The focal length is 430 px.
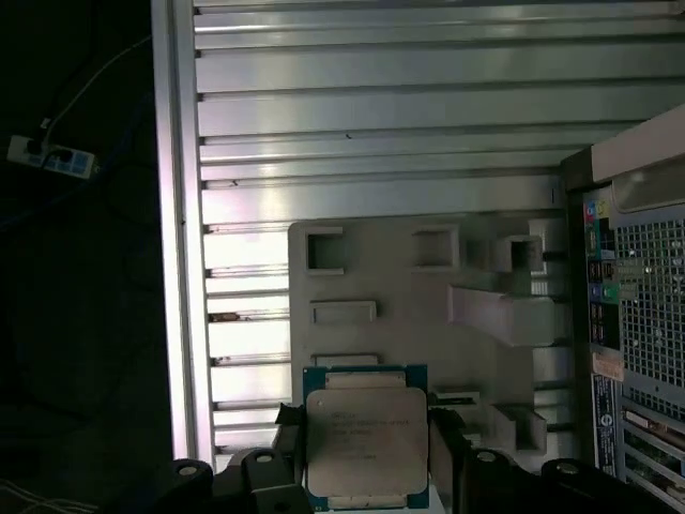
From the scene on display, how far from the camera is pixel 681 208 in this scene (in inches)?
10.54

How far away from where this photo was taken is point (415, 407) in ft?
0.491

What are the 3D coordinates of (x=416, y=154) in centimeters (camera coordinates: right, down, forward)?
(6.9, -9.8, 38.3)

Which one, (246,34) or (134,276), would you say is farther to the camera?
(134,276)

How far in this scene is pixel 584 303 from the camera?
370mm

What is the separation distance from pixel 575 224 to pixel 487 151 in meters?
0.100

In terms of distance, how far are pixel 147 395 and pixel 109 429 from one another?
142 millimetres

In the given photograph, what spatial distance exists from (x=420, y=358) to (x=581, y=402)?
150 mm

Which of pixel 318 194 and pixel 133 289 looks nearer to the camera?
pixel 318 194

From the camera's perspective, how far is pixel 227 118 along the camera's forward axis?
37.8 cm

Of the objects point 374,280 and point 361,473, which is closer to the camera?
point 361,473

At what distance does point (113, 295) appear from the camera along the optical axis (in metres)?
1.150

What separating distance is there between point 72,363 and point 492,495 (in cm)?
132.4

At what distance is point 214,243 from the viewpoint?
377 millimetres

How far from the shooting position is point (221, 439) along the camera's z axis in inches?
14.90

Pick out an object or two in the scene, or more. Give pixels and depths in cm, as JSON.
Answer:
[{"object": "cpu", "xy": [366, 434], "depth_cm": 14.8}, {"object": "white power strip", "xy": [48, 155], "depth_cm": 113.3}, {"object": "ribbed aluminium table", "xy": [375, 107], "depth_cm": 38.2}]

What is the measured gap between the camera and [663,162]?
26.7 cm

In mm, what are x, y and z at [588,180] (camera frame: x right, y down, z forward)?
(200, -67, 339)
